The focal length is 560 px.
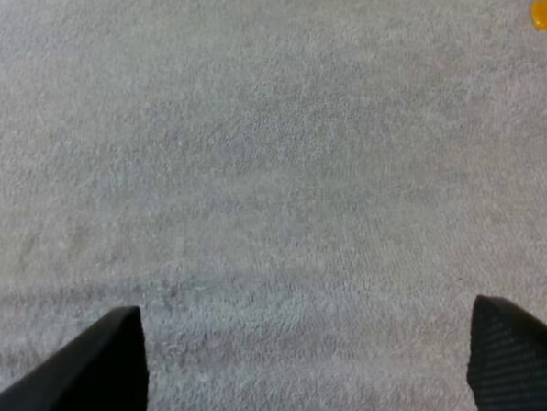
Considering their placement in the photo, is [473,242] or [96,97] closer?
[473,242]

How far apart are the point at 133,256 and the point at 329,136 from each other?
0.142 m

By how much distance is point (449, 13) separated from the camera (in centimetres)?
39.2

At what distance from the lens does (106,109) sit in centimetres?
38.0

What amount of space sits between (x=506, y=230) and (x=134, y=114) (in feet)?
0.785

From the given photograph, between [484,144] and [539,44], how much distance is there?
0.086 meters

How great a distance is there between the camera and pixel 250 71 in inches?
15.23

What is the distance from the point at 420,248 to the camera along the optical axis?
293 mm

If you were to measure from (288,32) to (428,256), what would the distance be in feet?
0.670

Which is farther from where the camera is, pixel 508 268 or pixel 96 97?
pixel 96 97

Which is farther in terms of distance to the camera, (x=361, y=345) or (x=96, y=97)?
(x=96, y=97)

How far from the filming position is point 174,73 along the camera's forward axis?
39.2 cm

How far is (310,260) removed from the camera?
0.309 m

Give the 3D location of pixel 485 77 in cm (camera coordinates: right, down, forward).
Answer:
(13.1, -7.9, 34.8)

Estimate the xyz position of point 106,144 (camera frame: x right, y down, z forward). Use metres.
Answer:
(-0.107, -0.039, 0.362)

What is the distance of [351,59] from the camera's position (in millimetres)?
393

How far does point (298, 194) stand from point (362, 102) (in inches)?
3.18

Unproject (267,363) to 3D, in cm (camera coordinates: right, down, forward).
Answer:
(-0.3, 7.9, 28.0)

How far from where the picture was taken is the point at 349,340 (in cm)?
27.6

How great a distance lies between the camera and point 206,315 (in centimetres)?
29.5

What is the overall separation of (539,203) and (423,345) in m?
0.097
